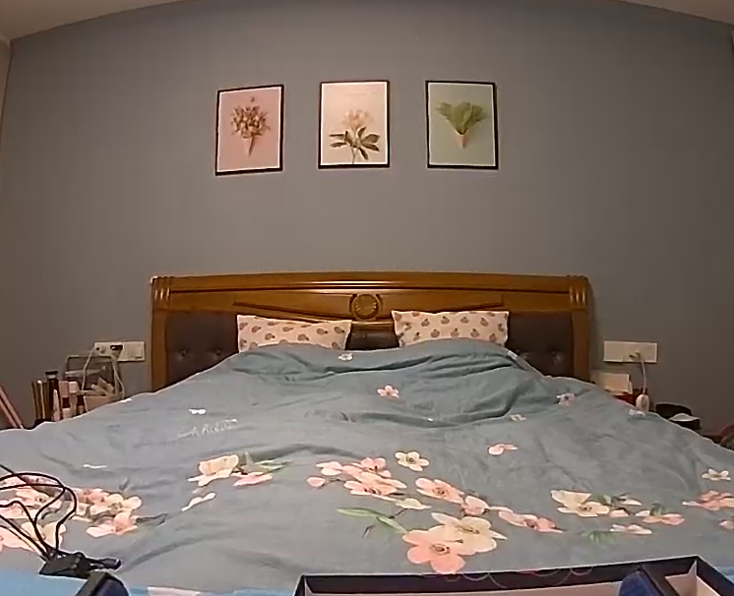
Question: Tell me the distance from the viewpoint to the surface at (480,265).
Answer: 246.9 centimeters

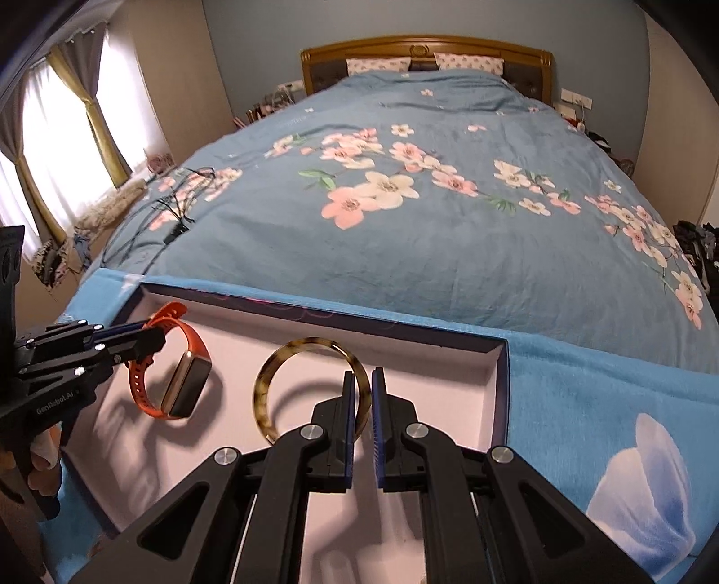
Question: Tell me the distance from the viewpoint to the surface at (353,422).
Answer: 8.6 centimeters

